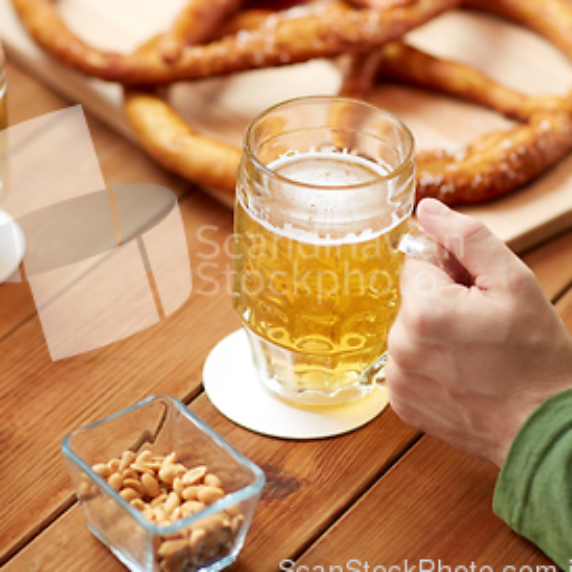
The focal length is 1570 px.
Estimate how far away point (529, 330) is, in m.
0.745
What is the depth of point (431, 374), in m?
0.759
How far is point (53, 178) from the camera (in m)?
0.996
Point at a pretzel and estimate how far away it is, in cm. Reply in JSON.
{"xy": [449, 78], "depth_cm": 103.0}
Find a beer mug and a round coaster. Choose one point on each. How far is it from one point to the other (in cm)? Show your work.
Beer mug: pixel (324, 245), depth ≈ 75.1 cm
Round coaster: pixel (270, 408), depth ≈ 82.3 cm
Offset in the image plane ≈ 8.9 cm
Depth offset = 82.3 - 75.1 = 7.2 cm
Straight-line distance = √(offset in the image plane² + depth offset²) = √(8.9² + 7.2²) = 11.4 cm
